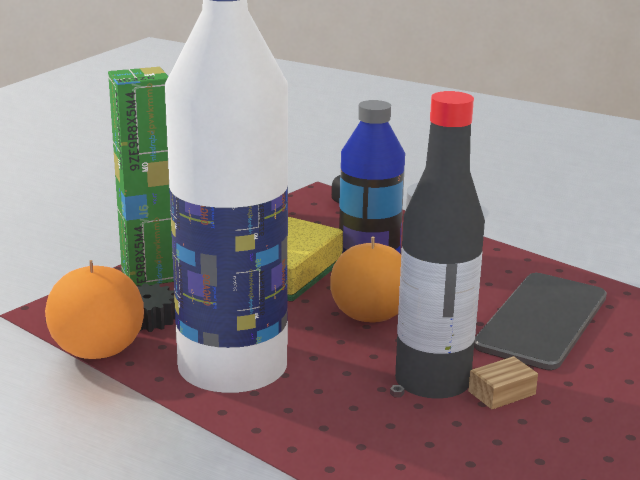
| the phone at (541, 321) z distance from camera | 93.1 centimetres |
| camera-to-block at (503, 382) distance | 81.7 centimetres |
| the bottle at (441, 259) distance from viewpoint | 78.5 centimetres |
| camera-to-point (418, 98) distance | 153.3 centimetres |
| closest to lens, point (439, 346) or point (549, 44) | Point (439, 346) |
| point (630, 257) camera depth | 107.1 centimetres |
